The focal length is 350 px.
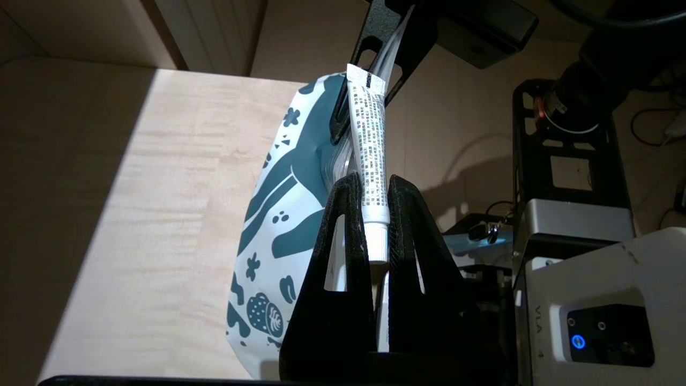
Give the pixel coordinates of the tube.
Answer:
[369, 144]

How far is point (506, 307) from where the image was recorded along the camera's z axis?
21.30 inches

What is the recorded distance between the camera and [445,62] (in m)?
1.342

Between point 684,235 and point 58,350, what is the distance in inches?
17.56

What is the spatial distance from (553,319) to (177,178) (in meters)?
0.430

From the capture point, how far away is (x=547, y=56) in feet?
4.552

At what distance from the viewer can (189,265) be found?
0.264m

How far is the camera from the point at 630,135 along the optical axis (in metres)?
1.247

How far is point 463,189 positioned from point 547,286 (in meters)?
0.765

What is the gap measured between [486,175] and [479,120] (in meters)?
0.220

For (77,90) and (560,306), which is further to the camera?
(560,306)

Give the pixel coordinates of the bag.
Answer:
[278,176]

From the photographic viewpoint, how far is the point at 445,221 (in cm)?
111.4

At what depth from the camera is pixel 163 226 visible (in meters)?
0.274

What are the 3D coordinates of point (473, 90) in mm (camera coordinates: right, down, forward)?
(492, -411, 1303)

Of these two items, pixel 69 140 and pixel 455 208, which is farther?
pixel 455 208

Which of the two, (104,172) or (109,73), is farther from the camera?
(109,73)

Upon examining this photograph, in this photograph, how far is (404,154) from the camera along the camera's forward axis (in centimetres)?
118.2

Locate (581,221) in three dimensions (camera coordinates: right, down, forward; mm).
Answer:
(330, 30, 477)
